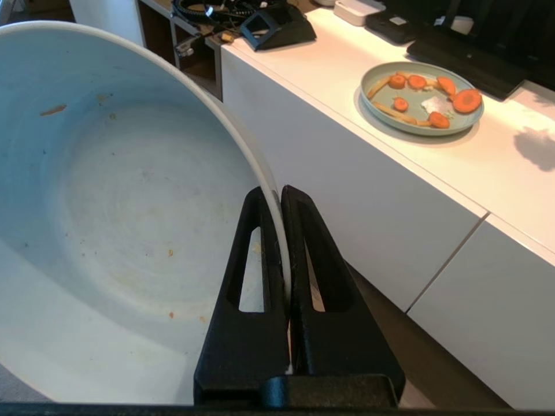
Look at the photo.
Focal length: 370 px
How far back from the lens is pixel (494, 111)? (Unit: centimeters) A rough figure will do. roughly 65 centimeters
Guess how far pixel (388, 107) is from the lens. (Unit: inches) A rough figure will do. roughly 25 inches
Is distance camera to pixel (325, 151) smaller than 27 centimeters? no
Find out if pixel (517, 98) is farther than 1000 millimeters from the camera no
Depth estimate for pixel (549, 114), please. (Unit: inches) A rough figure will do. roughly 26 inches
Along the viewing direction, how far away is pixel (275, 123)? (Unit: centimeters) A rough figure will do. roughly 74 centimeters
